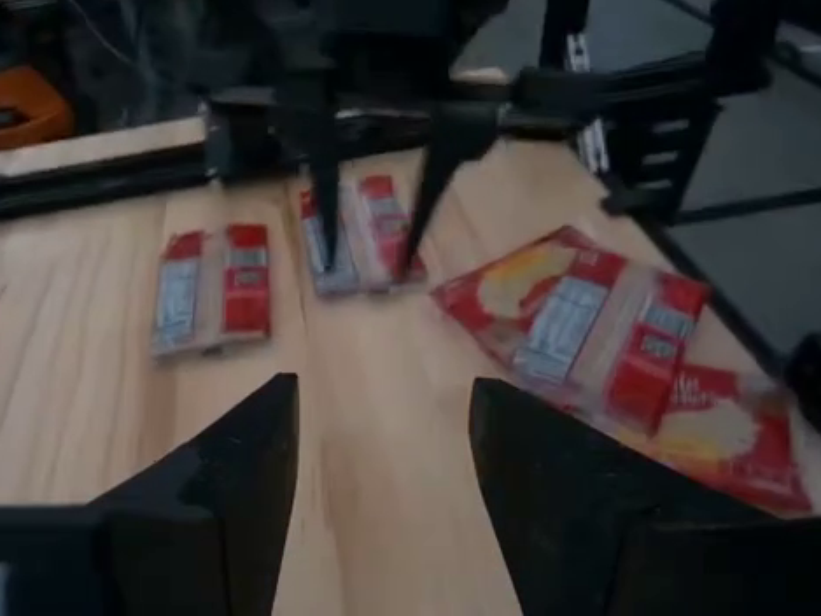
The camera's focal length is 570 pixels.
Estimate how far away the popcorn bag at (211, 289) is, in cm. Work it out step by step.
Actual size: about 10.4 cm
Opposite edges: (158, 292), (268, 286)
Apparent size = sqrt((268 - 158)^2 + (292 - 286)^2) = 110 px
Distance from the camera = focal length * actual size / apparent size = 570 * 10.4 / 110 = 53.9 cm
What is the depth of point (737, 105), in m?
2.324
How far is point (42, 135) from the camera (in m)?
2.420
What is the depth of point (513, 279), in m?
0.490
